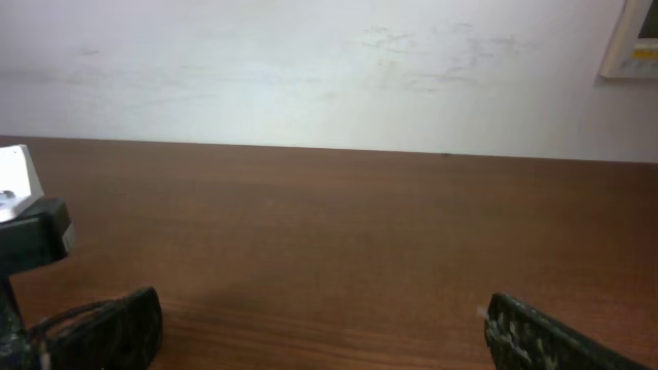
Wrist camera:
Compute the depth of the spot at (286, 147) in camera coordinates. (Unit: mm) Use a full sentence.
The distance from the camera to the spot at (286, 147) is 646 millimeters.
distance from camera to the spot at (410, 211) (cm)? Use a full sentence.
Measured from the camera, the spot at (410, 211) is 45.0 centimeters away.
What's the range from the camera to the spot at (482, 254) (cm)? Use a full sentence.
The camera sees the spot at (482, 254) at a depth of 37.1 centimeters.
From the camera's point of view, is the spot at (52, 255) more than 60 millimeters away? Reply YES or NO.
YES
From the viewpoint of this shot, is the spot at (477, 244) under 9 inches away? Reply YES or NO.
NO
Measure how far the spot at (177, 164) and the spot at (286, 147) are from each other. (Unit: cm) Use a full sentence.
The spot at (177, 164) and the spot at (286, 147) are 19.8 centimeters apart.
